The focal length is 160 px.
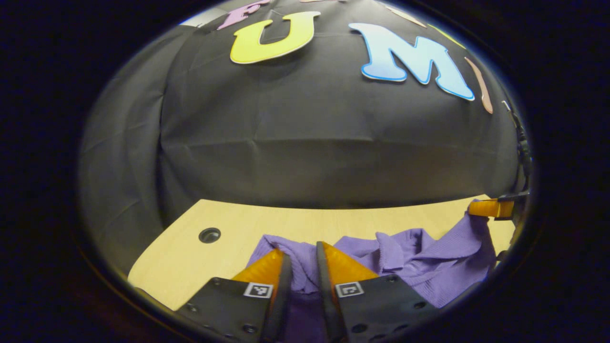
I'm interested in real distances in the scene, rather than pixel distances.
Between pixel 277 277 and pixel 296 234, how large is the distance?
23.4cm

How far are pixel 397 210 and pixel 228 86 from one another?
66.8 centimetres

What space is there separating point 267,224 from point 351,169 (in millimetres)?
264

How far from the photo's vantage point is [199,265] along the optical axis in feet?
0.62

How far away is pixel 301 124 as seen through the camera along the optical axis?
14.77 inches

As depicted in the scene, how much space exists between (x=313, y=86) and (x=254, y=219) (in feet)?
1.37

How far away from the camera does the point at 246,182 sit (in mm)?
478

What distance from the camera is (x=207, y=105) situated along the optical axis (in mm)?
409

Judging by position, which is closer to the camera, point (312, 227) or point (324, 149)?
point (312, 227)

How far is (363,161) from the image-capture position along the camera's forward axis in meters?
0.37

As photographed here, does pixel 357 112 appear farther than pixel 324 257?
Yes

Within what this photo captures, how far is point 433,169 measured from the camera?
0.33 metres

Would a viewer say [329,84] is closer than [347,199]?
Yes

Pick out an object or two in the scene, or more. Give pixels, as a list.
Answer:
- wooden table (190, 271)
- purple knit garment (420, 257)

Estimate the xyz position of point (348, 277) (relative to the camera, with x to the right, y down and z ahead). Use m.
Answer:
(0.030, 0.078, 0.078)

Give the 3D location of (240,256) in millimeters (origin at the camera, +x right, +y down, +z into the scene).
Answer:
(-121, 177, 235)

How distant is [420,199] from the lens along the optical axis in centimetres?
37.5

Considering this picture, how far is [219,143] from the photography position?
1.473ft
